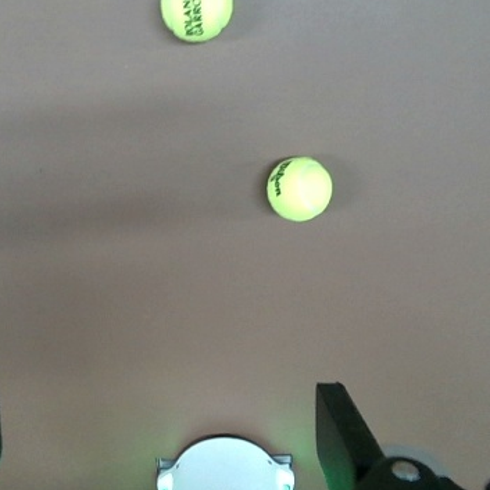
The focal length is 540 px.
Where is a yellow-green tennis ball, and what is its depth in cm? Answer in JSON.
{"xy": [197, 0], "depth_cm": 49.4}
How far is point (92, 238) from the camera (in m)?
0.64
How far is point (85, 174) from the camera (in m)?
0.61
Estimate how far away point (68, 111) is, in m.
0.59
